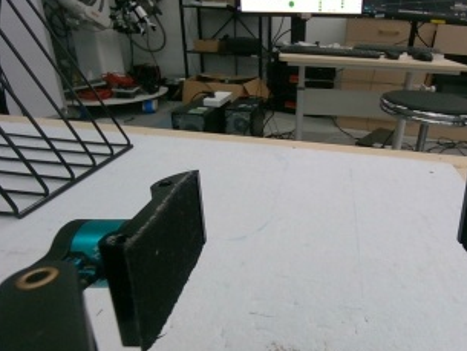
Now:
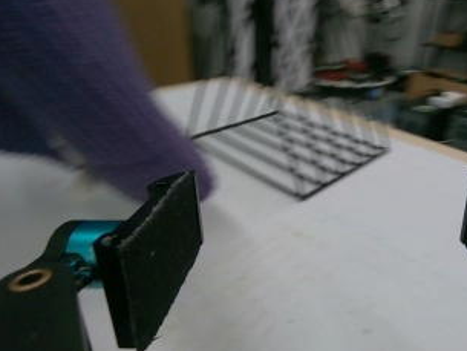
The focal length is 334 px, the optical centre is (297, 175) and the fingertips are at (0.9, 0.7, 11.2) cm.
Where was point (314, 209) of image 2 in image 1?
[39, 221]
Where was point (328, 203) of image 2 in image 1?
[58, 210]
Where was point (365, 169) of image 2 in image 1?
[104, 168]
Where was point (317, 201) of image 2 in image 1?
[43, 212]
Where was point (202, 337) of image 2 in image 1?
out of view
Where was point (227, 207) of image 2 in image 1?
out of view
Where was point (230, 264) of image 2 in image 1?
out of view
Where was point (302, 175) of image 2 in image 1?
[19, 190]
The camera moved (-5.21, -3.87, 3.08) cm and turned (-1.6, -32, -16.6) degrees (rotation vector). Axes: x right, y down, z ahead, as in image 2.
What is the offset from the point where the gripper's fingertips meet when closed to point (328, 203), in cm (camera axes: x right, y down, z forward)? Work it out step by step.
In image 1: (58, 210)
Lens distortion: small
With the camera's turn undone = (58, 210) rotated by (1.6, 32, 16.6) degrees = (275, 162)
Disparity in x = 275 - 328 = -53 px
Pixels from centre = 275 - 297 = -22 px
Depth = (focal length * move right - pixels from centre * move ahead) / disparity = (334 * (-5.21) - (-22) * 3.08) / (-53) = (-1740.14 - (-67.76)) / (-53) = -1672.38 / (-53) = 31.6 cm
Right of the camera = (x - centre x) * depth / focal length = (328 - 297) * 31.6 / 334 = 2.9 cm
Down from the camera = (y - centre y) * depth / focal length = (203 - 175) * 31.6 / 334 = 2.6 cm
From the fingertips = (right, down, depth) - fingertips = (2.9, 2.6, 31.6) - (0.9, 0.7, 11.2) = (2.0, 1.9, 20.4) cm
Between the fingers? no
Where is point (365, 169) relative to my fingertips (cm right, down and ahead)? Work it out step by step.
In image 1: (104, 168)
Lens distortion: small
With the camera's turn undone = (104, 168) rotated by (1.6, 32, 16.6) degrees = (316, 137)
Disparity in x = 316 - 365 = -49 px
Pixels from centre = 316 - 297 = 19 px
Depth = (focal length * move right - pixels from centre * move ahead) / disparity = (334 * (-5.21) - 19 * 3.08) / (-49) = (-1740.14 - 58.52) / (-49) = -1798.66 / (-49) = 36.7 cm
Right of the camera = (x - centre x) * depth / focal length = (365 - 297) * 36.7 / 334 = 7.5 cm
Down from the camera = (y - centre y) * depth / focal length = (169 - 175) * 36.7 / 334 = -0.7 cm
From the fingertips = (right, down, depth) - fingertips = (7.5, -0.7, 36.7) - (0.9, 0.7, 11.2) = (6.6, -1.4, 25.5) cm
Between the fingers? no
